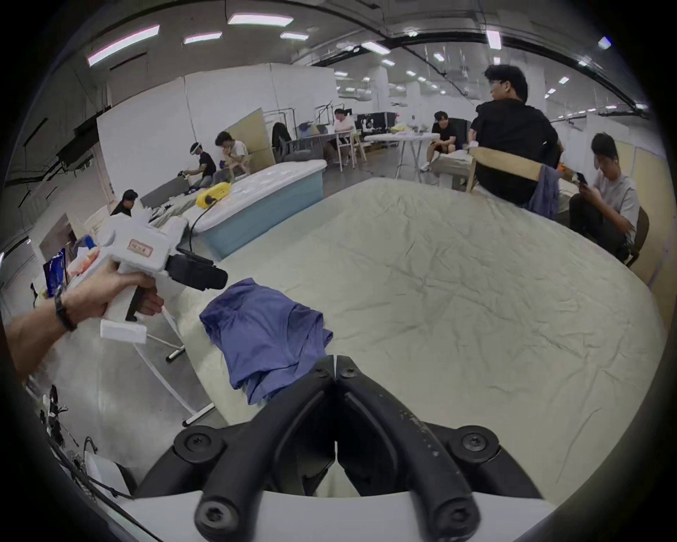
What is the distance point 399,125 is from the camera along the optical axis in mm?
1300

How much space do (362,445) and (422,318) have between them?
320mm

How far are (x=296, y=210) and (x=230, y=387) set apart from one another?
2.214ft

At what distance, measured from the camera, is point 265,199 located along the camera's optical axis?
64.1 cm

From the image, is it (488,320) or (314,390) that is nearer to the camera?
(314,390)

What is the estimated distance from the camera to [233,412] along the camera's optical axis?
0.25 metres

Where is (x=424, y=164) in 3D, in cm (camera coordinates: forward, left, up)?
(314.9, -157.2, 197.5)

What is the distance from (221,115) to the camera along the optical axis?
2.92 meters

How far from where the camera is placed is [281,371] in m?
0.28

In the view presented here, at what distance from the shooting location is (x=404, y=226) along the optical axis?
599mm

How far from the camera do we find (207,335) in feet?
1.25

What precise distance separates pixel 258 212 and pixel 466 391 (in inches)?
29.11

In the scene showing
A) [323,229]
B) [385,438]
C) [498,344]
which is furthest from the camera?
[323,229]

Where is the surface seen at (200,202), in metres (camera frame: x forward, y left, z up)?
(0.613, 0.528, 0.264)

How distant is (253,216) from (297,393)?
0.67 metres

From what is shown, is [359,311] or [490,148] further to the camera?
[490,148]

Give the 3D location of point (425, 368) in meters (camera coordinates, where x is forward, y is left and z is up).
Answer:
(0.274, -0.138, -0.154)

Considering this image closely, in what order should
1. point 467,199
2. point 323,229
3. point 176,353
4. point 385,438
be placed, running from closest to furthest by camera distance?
point 385,438 < point 323,229 < point 467,199 < point 176,353

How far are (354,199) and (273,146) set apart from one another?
2860 millimetres

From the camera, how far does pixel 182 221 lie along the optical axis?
0.786ft

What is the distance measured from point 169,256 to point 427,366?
0.43 meters

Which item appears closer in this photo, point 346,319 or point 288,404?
point 288,404

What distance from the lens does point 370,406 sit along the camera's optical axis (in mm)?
64
